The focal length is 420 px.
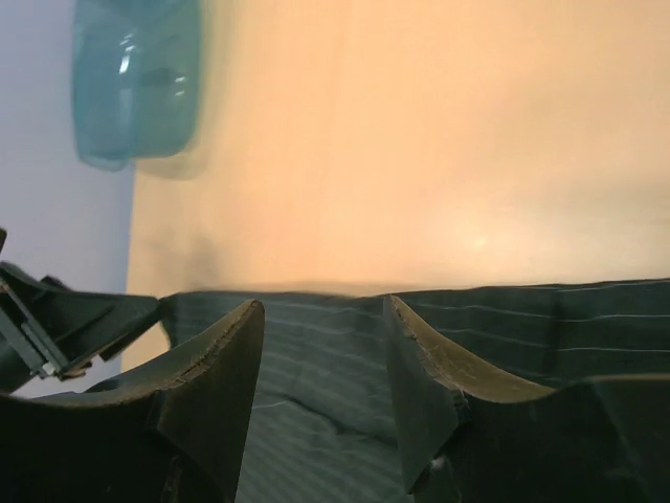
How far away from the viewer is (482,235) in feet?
0.632

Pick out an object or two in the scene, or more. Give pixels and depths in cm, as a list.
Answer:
- cloth (325,356): 26.4 cm
- tub (136,73): 60.6 cm

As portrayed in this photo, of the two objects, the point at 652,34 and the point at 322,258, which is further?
the point at 322,258

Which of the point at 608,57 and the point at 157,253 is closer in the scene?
the point at 608,57

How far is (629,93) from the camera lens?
14.8 centimetres

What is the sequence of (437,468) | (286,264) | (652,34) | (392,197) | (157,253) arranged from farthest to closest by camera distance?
(157,253), (286,264), (392,197), (652,34), (437,468)

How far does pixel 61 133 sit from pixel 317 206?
21.67 inches

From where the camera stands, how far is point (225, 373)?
9.9cm

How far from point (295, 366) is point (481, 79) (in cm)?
21.1

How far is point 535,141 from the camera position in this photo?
0.174 m

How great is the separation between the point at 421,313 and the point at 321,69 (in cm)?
18.9

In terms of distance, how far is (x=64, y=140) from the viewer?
0.632 meters

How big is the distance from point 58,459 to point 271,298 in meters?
0.279

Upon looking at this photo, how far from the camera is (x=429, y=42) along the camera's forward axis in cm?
21.9

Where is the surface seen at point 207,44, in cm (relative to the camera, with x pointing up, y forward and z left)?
(23.2, 45.3, 14.3)

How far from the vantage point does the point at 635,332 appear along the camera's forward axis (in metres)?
0.137

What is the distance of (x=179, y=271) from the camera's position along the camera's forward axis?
0.508m

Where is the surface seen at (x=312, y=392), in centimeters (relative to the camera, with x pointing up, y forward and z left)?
(-9.1, 27.3, 1.6)
